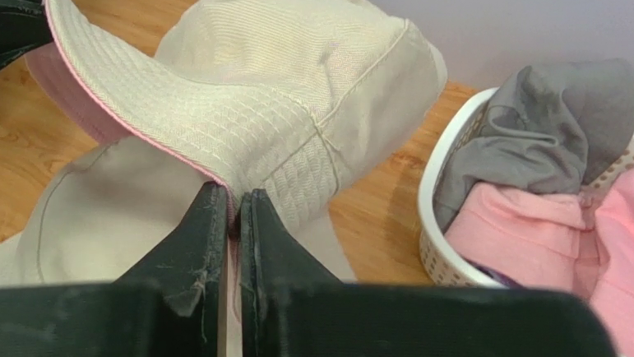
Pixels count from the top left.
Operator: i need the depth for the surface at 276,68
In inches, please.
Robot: I'd say 8.1 inches.
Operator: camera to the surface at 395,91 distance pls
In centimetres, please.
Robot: The depth is 20.6 centimetres.
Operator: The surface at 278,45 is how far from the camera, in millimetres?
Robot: Around 210 millimetres.
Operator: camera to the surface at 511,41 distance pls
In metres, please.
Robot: Looks like 0.628 metres.
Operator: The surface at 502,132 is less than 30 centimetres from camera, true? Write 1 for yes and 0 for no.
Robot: 0
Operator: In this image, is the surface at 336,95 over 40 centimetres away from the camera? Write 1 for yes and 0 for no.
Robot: 0
